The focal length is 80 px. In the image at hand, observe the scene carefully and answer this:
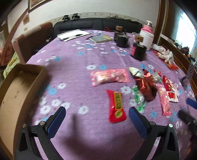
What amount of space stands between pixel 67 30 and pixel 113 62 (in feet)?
4.474

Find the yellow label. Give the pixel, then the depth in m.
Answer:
(117, 107), 0.119 m

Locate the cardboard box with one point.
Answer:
(11, 88)

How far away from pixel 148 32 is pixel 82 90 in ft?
1.404

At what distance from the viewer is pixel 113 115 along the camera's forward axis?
114mm

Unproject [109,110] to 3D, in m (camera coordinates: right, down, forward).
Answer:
(0.021, 0.046, 0.128)

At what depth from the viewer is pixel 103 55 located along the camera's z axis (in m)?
0.235

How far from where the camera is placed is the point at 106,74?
0.163 metres

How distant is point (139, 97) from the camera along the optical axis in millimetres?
143

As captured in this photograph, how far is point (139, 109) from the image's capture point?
12.9cm

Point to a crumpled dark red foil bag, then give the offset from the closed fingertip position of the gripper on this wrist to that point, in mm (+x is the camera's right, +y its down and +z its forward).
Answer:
(146, 87), offset (100, -29, 1)

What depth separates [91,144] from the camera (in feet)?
0.296

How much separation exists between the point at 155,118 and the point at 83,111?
0.150 m

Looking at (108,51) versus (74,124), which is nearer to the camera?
(74,124)

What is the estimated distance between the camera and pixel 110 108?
0.128m

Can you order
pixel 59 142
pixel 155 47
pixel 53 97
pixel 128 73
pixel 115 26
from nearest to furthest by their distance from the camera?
pixel 59 142 < pixel 53 97 < pixel 128 73 < pixel 155 47 < pixel 115 26

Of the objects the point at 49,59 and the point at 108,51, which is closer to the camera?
the point at 49,59

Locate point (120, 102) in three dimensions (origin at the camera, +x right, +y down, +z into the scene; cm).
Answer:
(4.0, 3.0, 12.3)

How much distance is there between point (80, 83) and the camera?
0.163 metres

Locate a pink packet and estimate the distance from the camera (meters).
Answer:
(109, 76), 0.161 meters

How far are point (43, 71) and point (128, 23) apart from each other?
149.8 centimetres

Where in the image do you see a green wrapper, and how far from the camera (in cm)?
[139, 100], 14.1 cm
